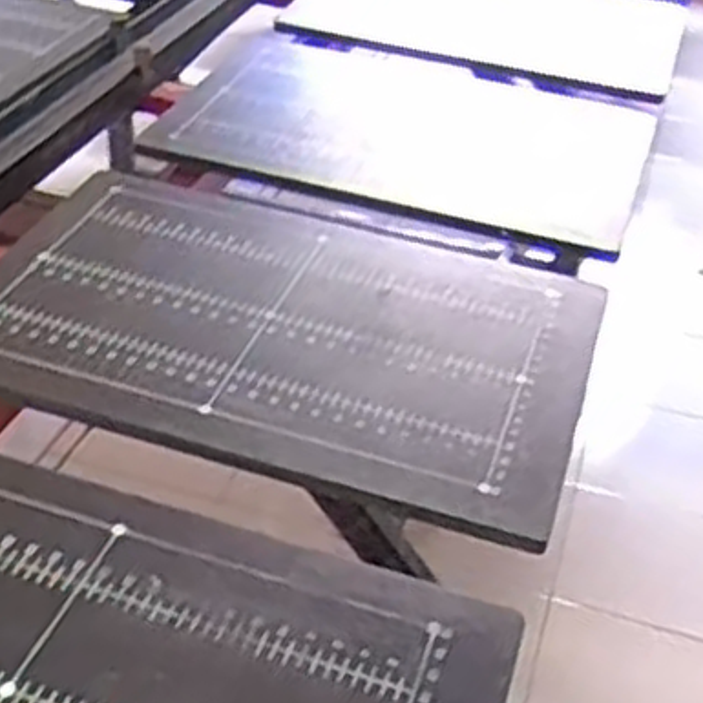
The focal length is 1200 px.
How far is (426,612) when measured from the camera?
89.4cm

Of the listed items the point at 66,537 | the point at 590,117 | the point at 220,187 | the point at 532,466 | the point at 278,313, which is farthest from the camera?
the point at 590,117

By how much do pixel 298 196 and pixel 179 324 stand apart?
32.3 centimetres

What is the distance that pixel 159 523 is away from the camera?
944mm

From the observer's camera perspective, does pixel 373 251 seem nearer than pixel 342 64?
Yes

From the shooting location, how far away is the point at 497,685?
2.775 ft

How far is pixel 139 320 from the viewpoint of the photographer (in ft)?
3.906

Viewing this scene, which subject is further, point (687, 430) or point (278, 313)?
point (687, 430)

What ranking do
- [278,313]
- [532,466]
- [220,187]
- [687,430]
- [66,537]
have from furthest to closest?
[687,430]
[220,187]
[278,313]
[532,466]
[66,537]

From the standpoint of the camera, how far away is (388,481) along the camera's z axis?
101.4 centimetres

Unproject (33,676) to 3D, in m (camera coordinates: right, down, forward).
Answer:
(-0.218, 0.222, 0.824)

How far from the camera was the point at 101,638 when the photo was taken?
84.2 centimetres

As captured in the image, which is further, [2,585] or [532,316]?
[532,316]

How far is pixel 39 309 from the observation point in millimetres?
1184

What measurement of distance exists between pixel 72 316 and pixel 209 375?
0.160 metres

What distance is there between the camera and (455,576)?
222.4 centimetres

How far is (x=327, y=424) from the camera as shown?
1.075m

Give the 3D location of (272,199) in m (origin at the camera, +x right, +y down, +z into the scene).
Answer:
(-0.096, -0.185, 1.446)

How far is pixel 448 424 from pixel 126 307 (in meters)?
0.356

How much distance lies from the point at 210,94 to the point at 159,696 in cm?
101.7

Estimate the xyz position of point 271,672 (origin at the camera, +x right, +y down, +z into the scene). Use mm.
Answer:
(-56, 224, 845)

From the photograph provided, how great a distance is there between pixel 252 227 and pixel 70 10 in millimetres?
787

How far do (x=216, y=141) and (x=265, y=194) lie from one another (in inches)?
6.41
